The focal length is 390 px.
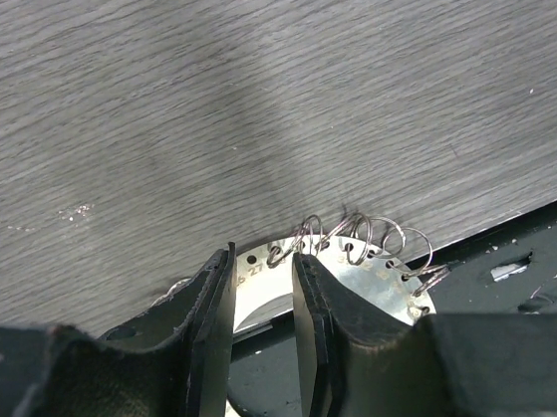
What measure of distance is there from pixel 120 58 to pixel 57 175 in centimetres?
5.2

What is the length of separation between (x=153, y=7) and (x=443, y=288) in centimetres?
18.0

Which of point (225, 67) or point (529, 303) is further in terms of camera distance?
point (529, 303)

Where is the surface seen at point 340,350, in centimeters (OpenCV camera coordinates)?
(1.0, 2.4, 6.5)

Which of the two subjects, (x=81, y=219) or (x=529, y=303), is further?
(x=529, y=303)

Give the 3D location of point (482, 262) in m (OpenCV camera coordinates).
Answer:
(0.103, 0.027, 0.196)

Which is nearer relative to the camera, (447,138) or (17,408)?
(17,408)

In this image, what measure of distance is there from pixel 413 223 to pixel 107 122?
13.9cm

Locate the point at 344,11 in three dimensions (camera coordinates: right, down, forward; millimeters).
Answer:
(25, -76, 151)

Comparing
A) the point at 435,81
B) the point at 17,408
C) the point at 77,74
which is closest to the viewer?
the point at 17,408

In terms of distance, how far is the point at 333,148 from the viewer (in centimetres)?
16.7

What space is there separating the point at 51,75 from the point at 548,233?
23.5 cm

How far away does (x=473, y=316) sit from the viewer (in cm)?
3.5

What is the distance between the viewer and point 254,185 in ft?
0.545

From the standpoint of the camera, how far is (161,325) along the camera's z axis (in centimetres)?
7.7

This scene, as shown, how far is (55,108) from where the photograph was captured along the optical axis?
0.146 meters

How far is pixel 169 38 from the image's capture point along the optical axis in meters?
0.145

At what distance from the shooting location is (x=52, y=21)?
137 mm

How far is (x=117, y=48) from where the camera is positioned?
0.143 metres

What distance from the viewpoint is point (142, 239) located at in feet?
0.543

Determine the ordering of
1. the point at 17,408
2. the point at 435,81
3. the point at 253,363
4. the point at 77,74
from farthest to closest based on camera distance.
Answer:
the point at 253,363 > the point at 435,81 > the point at 77,74 > the point at 17,408

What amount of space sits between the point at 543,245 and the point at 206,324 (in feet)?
0.628

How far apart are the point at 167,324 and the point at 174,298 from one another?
17 mm
